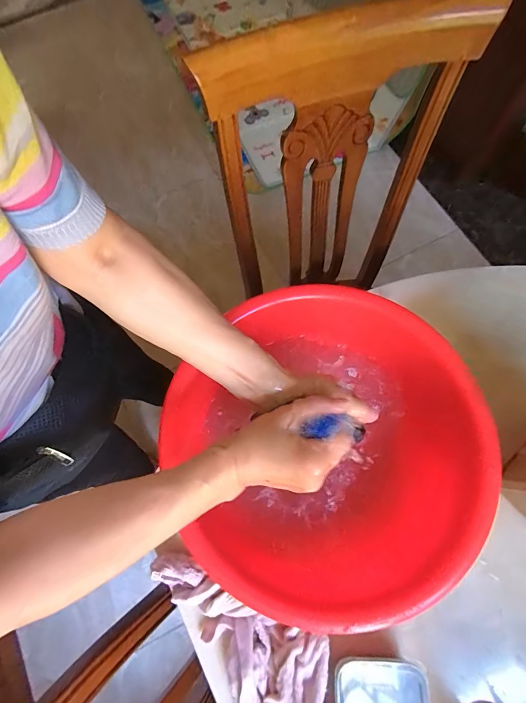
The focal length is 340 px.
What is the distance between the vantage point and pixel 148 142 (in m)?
1.75

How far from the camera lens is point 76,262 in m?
0.29

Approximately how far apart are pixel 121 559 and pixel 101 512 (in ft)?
0.13

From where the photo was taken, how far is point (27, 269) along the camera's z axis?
0.24 metres

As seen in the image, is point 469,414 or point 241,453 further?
point 469,414

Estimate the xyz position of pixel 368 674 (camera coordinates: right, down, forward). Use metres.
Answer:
(0.129, 0.401, 0.424)

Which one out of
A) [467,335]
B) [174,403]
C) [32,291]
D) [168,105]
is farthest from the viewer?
[168,105]

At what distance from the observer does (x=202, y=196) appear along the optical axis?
1670mm

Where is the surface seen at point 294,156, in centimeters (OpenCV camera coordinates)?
(5.4, -35.2, 63.8)

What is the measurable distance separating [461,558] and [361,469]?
0.499ft

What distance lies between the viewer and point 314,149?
64.0 centimetres

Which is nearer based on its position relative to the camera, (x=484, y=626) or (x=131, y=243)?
(x=131, y=243)

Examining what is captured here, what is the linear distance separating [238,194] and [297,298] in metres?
0.28

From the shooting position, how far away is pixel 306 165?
663 mm

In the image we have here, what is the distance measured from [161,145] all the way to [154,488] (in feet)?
6.30

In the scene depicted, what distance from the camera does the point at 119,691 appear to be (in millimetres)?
1047

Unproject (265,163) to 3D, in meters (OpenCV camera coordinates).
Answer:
(0.005, -0.912, 1.708)

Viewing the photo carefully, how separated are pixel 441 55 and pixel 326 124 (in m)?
0.18

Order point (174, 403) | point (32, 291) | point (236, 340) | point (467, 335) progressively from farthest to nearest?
point (467, 335), point (174, 403), point (236, 340), point (32, 291)

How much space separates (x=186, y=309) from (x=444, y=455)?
357 mm

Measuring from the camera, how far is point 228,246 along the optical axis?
5.552 ft

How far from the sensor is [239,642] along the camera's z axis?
1.347 feet

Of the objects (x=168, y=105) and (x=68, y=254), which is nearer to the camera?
(x=68, y=254)
